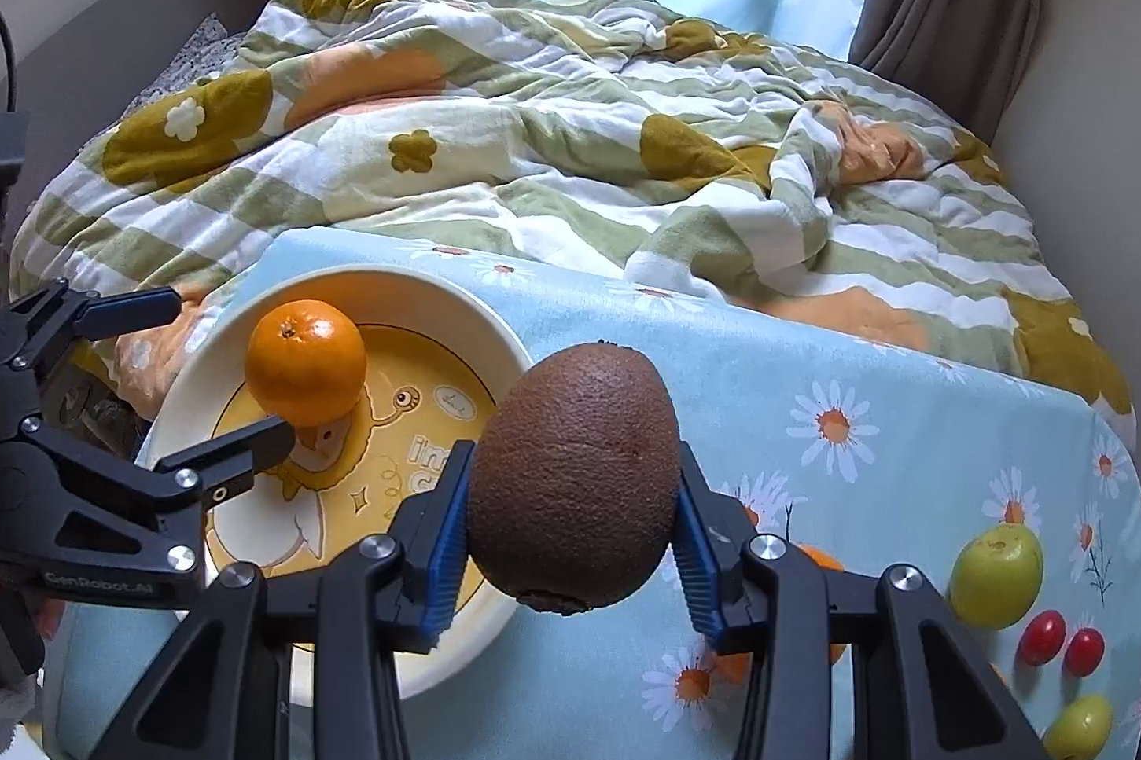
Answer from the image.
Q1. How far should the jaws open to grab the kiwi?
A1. 44 mm

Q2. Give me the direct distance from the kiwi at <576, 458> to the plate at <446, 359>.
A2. 148 mm

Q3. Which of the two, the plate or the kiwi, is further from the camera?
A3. The plate

